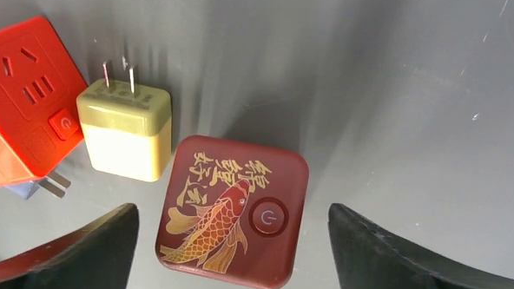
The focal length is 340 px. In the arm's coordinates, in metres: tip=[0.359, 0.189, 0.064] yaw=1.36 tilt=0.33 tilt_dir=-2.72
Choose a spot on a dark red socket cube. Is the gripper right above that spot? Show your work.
Dark red socket cube: at (234, 211)
Where the gripper would land: (233, 209)
Gap right in the picture ≈ 0.002 m
Gap up in the picture ≈ 0.008 m
Picture right, in the arm's axes = (cos(yaw), sin(yaw)) = (cos(1.36), sin(1.36)) = (0.209, 0.978)
Picture up, in the arm's axes = (-sin(yaw), cos(yaw)) = (-0.978, 0.209)
Move = gap right · picture right + gap up · picture up = 0.002 · (0.209, 0.978) + 0.008 · (-0.978, 0.209) = (-0.007, 0.004) m
Target = tip + move = (0.359, 0.189) + (-0.007, 0.004) = (0.352, 0.193) m
Distance to move = √((-0.007)² + 0.004²) = 0.008 m
Lined up (within 0.02 m)? 0.008 < 0.02, so yes
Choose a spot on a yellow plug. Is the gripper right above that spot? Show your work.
Yellow plug: at (127, 128)
Where the gripper would land: (233, 209)
Gap right in the picture ≈ -0.058 m
Gap up in the picture ≈ 0.020 m
Picture right, in the arm's axes = (cos(yaw), sin(yaw)) = (cos(1.36), sin(1.36)) = (0.209, 0.978)
Picture up, in the arm's axes = (-sin(yaw), cos(yaw)) = (-0.978, 0.209)
Move = gap right · picture right + gap up · picture up = -0.058 · (0.209, 0.978) + 0.020 · (-0.978, 0.209) = (-0.032, -0.053) m
Target = tip + move = (0.359, 0.189) + (-0.032, -0.053) = (0.327, 0.136) m
Distance to move = √((-0.032)² + (-0.053)²) = 0.062 m
Lined up (within 0.02 m)? 0.062 ≥ 0.02, so no
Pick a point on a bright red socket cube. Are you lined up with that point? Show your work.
Bright red socket cube: at (16, 100)
Where the gripper would land: (233, 209)
Gap right in the picture ≈ -0.095 m
Gap up in the picture ≈ 0.040 m
Picture right, in the arm's axes = (cos(yaw), sin(yaw)) = (cos(1.36), sin(1.36)) = (0.209, 0.978)
Picture up, in the arm's axes = (-sin(yaw), cos(yaw)) = (-0.978, 0.209)
Move = gap right · picture right + gap up · picture up = -0.095 · (0.209, 0.978) + 0.040 · (-0.978, 0.209) = (-0.059, -0.085) m
Target = tip + move = (0.359, 0.189) + (-0.059, -0.085) = (0.300, 0.104) m
Distance to move = √((-0.059)² + (-0.085)²) = 0.103 m
Lined up (within 0.02 m)? 0.103 ≥ 0.02, so no
